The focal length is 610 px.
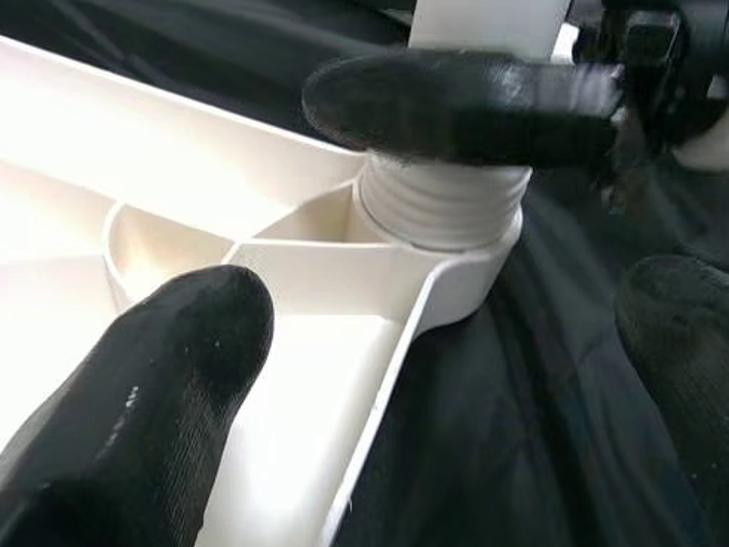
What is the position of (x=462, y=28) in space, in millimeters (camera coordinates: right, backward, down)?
(25, -148, -62)

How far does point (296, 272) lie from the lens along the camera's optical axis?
173 millimetres

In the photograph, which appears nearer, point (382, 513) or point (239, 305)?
point (239, 305)

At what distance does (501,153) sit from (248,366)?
0.296 ft

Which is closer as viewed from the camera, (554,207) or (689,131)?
(689,131)

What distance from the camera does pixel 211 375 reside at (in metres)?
0.08

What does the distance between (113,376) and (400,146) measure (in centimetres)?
10.6

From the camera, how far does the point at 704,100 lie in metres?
0.14

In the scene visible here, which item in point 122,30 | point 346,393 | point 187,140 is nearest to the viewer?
point 346,393

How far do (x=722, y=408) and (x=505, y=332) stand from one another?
162mm

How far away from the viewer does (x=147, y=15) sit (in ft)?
1.04

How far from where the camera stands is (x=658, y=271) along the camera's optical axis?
3.46 inches

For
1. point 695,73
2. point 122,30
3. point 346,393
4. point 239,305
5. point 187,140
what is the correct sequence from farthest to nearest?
point 122,30
point 187,140
point 346,393
point 695,73
point 239,305

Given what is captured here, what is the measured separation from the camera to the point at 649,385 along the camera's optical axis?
87 mm

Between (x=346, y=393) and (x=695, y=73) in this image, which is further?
(x=346, y=393)

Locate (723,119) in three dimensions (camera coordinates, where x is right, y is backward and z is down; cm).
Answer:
(8.4, -13.5, -3.6)

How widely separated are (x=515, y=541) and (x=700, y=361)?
122 mm

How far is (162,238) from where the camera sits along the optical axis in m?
0.18

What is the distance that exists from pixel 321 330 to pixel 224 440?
0.321 feet

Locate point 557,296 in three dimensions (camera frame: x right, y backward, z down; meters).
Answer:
(0.079, -0.244, 0.010)

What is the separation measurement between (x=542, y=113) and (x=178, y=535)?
115 millimetres

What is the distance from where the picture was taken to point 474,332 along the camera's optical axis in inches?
8.94

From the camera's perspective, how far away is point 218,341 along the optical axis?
8.0 centimetres
